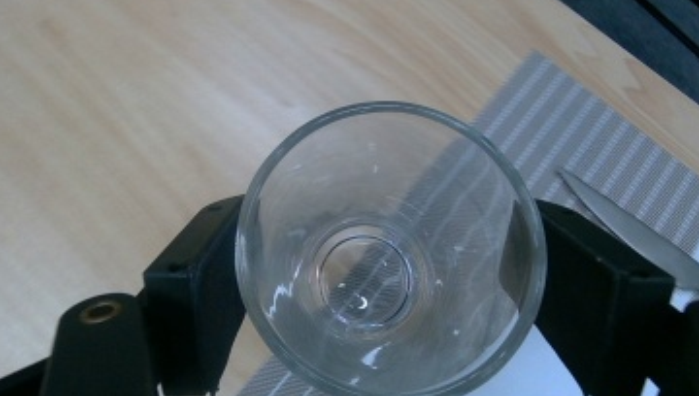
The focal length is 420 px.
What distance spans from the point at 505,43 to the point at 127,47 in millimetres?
237

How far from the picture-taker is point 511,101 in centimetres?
26.9

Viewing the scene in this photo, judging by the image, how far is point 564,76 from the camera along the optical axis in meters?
0.28

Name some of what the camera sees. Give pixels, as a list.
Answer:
- flat shiny blade (637, 239)

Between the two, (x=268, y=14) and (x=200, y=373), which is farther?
(x=268, y=14)

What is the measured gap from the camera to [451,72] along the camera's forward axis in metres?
0.27

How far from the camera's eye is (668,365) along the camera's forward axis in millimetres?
70

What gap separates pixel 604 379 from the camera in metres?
0.07

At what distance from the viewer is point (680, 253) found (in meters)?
0.25

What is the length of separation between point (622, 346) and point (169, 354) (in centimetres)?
7.9

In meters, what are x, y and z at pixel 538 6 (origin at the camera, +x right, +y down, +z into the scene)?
(0.130, -0.132, 0.294)

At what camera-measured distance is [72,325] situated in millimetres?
63

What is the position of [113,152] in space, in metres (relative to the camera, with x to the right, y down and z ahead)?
(-0.129, -0.025, 0.227)

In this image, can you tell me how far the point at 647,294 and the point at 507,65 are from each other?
23.7 cm

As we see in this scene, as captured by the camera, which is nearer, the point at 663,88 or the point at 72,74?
the point at 72,74

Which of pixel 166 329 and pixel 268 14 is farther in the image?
pixel 268 14

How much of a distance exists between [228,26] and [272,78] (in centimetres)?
4.5

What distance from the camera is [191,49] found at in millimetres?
251
